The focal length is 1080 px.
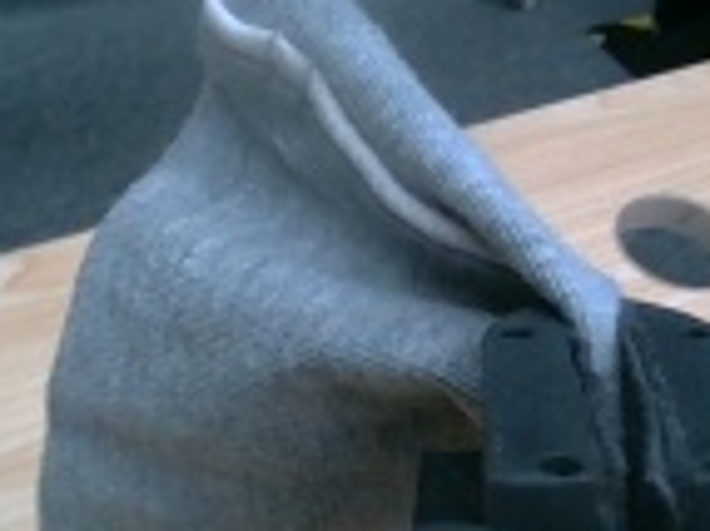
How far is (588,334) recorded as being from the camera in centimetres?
11.1

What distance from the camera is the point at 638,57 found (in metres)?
1.563

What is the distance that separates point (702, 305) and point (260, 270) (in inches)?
10.42

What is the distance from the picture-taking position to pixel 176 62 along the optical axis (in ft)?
4.845

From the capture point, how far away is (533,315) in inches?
4.73

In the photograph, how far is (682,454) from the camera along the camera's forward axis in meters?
0.081

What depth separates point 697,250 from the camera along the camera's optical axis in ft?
1.294

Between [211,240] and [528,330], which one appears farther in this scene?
[211,240]

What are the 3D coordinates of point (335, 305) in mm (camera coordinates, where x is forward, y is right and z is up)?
(136, -2, -5)

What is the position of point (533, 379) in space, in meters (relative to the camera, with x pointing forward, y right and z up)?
(0.093, 0.016, -0.010)

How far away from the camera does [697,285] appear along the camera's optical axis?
14.95 inches

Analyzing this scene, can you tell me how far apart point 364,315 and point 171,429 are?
0.032m

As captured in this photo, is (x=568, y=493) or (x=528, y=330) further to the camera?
(x=528, y=330)

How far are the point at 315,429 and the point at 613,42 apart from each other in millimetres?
1555

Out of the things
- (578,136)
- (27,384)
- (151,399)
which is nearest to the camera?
(151,399)

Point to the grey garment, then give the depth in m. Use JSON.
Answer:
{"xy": [280, 280], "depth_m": 0.142}

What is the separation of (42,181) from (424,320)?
122.3 centimetres

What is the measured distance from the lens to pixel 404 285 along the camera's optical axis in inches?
5.43
